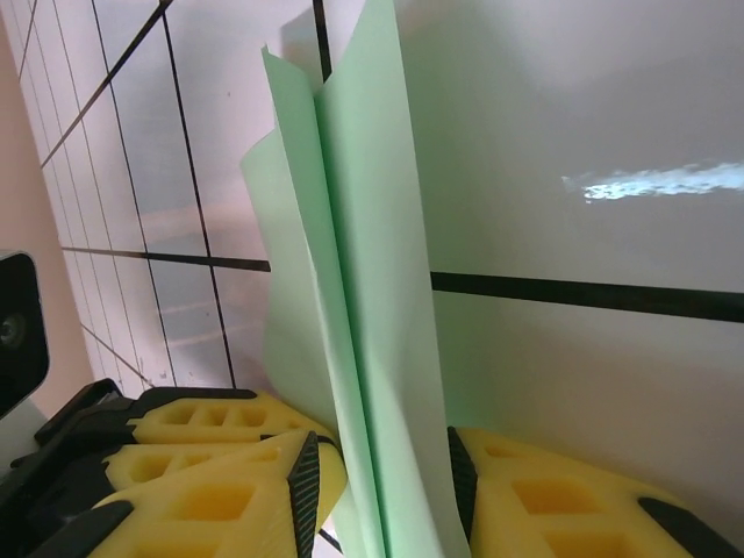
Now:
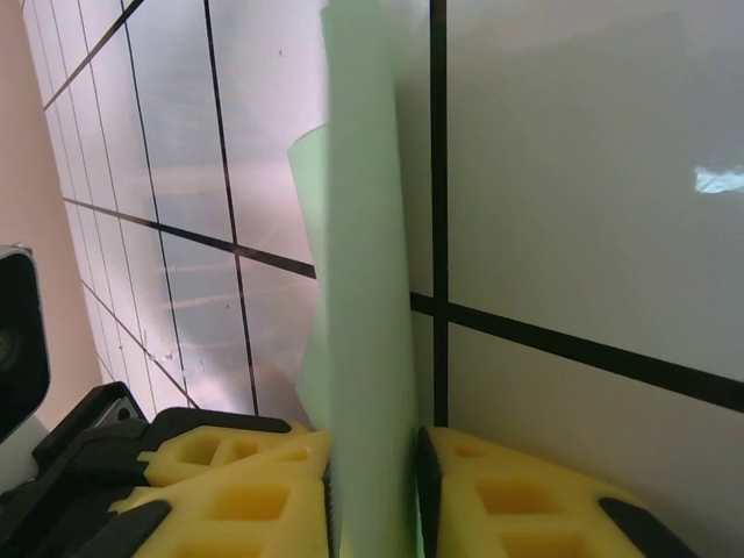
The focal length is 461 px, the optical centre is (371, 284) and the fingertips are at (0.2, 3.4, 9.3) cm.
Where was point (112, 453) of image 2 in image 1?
[104, 421]
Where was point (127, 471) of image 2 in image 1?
[118, 432]
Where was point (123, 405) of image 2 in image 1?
[113, 397]
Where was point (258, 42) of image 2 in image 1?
[213, 89]
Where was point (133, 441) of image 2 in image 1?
[122, 412]
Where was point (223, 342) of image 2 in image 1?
[204, 335]
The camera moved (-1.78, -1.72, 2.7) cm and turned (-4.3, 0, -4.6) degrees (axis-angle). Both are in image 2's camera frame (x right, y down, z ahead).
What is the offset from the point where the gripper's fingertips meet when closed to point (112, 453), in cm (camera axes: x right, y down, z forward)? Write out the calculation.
In image 1: (104, 421)
Lens distortion: small
Without the rotation = (104, 421) rotated by (4.3, 0, 4.6) degrees = (100, 363)
Shift in y = 363 - 453 = -90 px
Pixels from centre = 363 - 284 = 79 px
Depth = (focal length * move down - pixels from centre * move ahead) / shift = (461 * (-1.72) - 79 * 2.7) / (-90) = (-792.92 - 213.3) / (-90) = -1006.22 / (-90) = 11.2 cm
Right of the camera = (x - centre x) * depth / focal length = (112 - 371) * 11.2 / 461 = -6.3 cm
Down from the camera = (y - centre y) * depth / focal length = (453 - 284) * 11.2 / 461 = 4.1 cm
From the fingertips = (right, down, depth) - fingertips = (-6.3, 4.1, 11.2) - (0.2, 3.4, 9.3) = (-6.5, 0.7, 1.9) cm
Between the fingers? no
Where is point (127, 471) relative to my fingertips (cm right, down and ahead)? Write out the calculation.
In image 1: (118, 432)
Lens distortion: small
Without the rotation = (118, 432) rotated by (4.3, 0, 4.6) degrees = (113, 375)
Shift in y = 375 - 471 = -96 px
Pixels from centre = 375 - 284 = 91 px
Depth = (focal length * move down - pixels from centre * move ahead) / shift = (461 * (-1.72) - 91 * 2.7) / (-96) = (-792.92 - 245.7) / (-96) = -1038.62 / (-96) = 10.8 cm
Right of the camera = (x - centre x) * depth / focal length = (127 - 371) * 10.8 / 461 = -5.7 cm
Down from the camera = (y - centre y) * depth / focal length = (471 - 284) * 10.8 / 461 = 4.4 cm
From the fingertips = (right, down, depth) - fingertips = (-5.7, 4.4, 10.8) - (0.2, 3.4, 9.3) = (-5.9, 1.0, 1.5) cm
Between the fingers? no
